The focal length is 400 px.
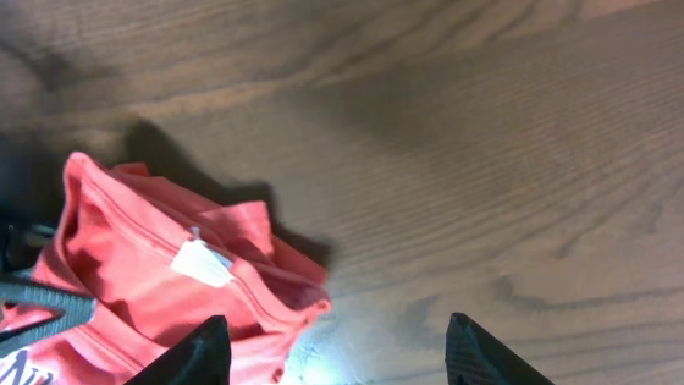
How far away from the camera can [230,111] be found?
30.9 cm

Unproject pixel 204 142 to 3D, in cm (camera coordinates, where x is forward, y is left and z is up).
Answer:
(30.6, 10.6, 3.9)

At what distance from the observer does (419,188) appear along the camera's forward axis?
1.010 feet

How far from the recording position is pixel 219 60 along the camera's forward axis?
1.025 ft

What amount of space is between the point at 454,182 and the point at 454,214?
0.081 feet

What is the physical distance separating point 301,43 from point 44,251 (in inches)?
9.16

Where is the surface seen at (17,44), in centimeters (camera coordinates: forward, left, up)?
(30.8, 25.6, 11.6)

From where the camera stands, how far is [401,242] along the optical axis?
303mm

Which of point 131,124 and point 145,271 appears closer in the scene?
point 145,271

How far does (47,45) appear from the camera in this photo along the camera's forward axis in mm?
309

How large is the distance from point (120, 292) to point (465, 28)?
32.1 centimetres

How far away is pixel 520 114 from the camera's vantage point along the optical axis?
0.316 meters

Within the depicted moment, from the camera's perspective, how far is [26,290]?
0.642 ft

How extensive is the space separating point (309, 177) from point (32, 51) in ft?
0.789

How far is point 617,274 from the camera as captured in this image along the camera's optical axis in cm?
30.6

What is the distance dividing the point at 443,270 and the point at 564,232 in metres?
0.100

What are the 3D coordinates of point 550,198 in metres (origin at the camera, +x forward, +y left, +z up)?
(0.310, -0.162, -0.005)

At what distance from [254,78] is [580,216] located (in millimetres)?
277

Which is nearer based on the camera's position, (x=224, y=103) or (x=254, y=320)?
(x=254, y=320)

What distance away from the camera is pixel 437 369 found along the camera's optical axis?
11.61 inches

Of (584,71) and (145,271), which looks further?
(584,71)
